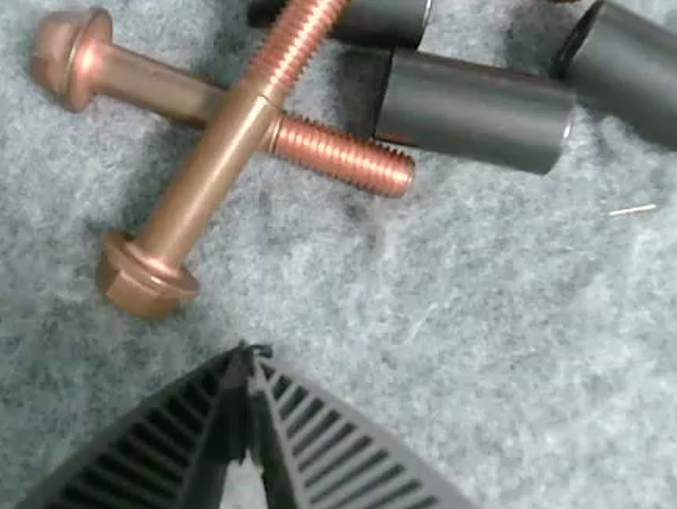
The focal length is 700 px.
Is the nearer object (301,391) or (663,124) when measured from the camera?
(301,391)

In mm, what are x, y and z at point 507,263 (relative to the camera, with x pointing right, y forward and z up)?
(32, 135, -2)

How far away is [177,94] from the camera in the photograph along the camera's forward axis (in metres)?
0.13

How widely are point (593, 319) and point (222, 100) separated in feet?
0.26

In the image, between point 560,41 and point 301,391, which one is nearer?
point 301,391

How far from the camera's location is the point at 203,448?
0.10 m

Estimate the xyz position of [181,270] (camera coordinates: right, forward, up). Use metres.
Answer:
(-0.029, 0.127, -0.003)

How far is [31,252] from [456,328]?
82 mm

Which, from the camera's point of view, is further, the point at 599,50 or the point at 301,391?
the point at 599,50

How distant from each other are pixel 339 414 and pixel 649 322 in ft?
0.21

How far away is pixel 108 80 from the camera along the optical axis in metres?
0.13

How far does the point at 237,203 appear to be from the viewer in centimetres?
13.4

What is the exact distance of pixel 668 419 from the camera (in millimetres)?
133

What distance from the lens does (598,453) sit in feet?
0.43

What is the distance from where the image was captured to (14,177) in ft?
0.44

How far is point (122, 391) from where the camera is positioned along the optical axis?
5.12 inches
